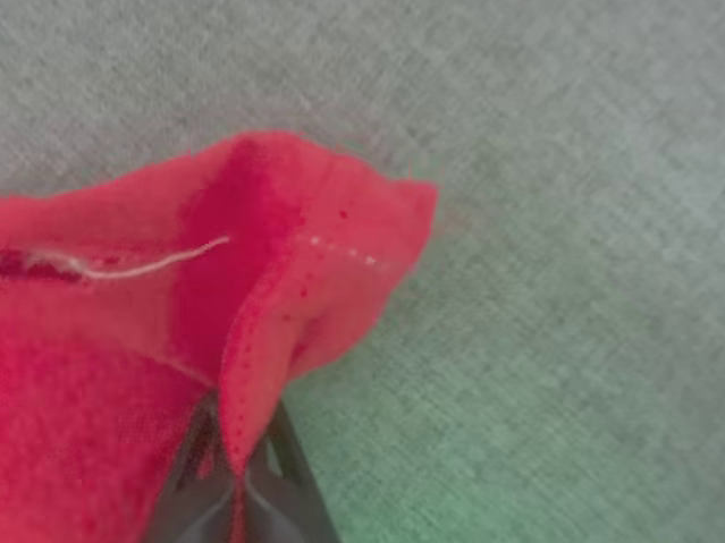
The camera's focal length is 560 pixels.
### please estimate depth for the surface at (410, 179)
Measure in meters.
roughly 0.108 meters

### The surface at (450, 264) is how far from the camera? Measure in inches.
roughly 4.3 inches

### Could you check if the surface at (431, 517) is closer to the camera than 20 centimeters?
yep

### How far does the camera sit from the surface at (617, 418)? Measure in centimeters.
roughly 11.6 centimeters

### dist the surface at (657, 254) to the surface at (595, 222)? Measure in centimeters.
roughly 1.4 centimeters

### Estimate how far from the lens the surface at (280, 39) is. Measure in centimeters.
roughly 10.3 centimeters

